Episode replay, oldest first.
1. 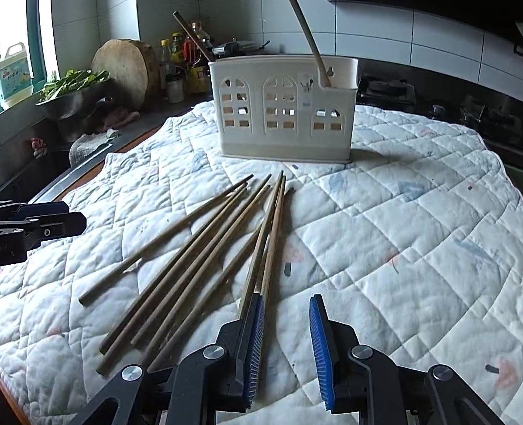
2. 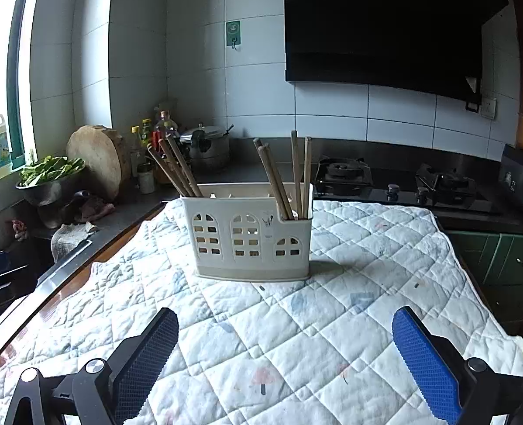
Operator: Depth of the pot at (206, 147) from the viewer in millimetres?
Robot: 1017 mm.
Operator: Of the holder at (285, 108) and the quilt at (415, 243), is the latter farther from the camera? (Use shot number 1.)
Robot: No.
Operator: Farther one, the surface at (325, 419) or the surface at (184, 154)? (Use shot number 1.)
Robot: The surface at (184, 154).
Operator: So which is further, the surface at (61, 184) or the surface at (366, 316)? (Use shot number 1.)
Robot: The surface at (61, 184).
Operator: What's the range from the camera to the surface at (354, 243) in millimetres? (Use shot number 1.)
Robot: 229 mm.
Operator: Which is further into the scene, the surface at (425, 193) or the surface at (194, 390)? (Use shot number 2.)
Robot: The surface at (425, 193).
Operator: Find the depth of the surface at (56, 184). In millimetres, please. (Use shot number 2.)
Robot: 678 mm.
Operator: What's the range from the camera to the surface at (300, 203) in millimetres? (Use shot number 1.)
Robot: 282 mm.
